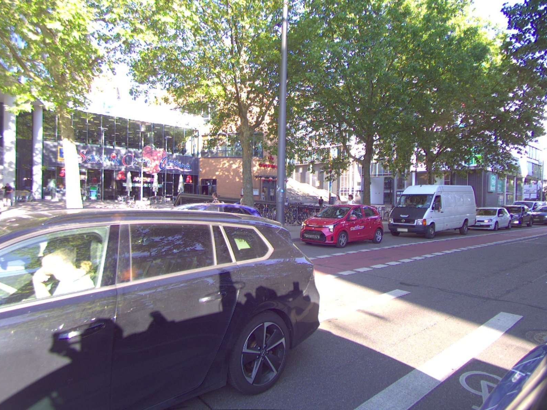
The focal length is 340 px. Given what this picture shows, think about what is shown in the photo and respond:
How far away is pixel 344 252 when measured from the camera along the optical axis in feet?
34.4

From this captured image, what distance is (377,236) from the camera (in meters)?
13.4

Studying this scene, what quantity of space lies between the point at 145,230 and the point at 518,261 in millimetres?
10116

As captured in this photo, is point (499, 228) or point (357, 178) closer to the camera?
point (499, 228)

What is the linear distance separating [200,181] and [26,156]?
791 inches

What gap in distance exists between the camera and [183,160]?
44395mm

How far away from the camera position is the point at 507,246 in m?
12.7

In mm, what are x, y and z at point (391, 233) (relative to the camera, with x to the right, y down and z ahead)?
(5877, 1353, 17459)

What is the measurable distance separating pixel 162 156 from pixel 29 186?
14838 mm

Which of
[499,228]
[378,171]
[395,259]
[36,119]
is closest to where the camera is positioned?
[395,259]

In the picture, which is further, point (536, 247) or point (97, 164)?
point (97, 164)

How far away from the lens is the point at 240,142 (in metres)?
18.5

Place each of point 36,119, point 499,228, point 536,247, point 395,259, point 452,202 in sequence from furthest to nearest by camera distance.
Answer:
point 36,119
point 499,228
point 452,202
point 536,247
point 395,259

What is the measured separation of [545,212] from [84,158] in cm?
4433

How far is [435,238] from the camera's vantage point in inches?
604

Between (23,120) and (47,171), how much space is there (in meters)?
7.42

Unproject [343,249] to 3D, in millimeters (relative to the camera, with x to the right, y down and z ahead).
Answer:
(2210, 1357, 10979)

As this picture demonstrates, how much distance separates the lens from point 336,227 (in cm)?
1160

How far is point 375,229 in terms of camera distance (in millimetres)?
13193

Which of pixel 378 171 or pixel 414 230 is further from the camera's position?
pixel 378 171

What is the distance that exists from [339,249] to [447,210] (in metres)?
8.76

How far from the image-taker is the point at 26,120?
36.0 meters

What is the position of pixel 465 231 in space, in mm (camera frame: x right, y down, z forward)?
(10061, 1350, 18748)
